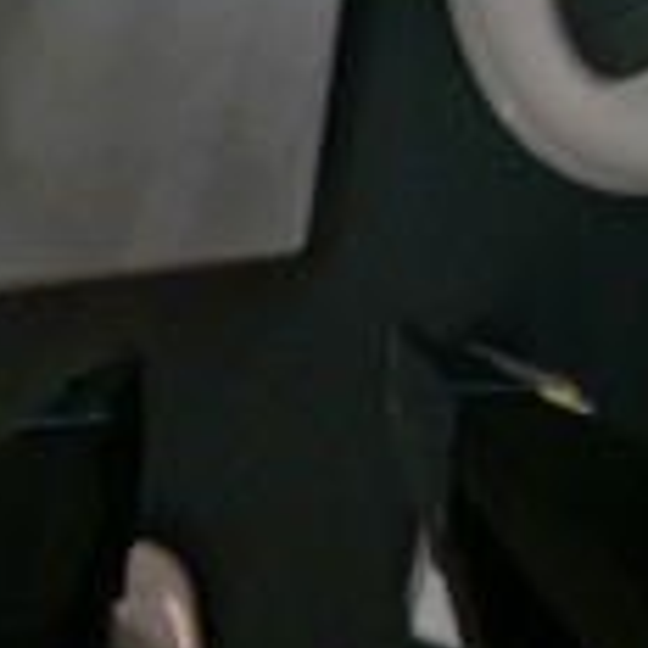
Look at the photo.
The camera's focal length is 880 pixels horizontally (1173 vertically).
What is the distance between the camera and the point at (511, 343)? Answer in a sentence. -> That's 292 mm.
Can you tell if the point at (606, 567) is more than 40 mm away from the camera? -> yes
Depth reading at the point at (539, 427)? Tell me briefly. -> Somewhere near 109 mm.
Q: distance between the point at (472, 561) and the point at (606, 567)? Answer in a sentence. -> My estimate is 41 mm.
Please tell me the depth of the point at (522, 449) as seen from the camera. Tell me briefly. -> Estimated at 105 mm.
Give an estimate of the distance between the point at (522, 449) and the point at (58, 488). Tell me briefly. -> 53 mm
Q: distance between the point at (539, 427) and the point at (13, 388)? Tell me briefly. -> Estimated: 246 mm.
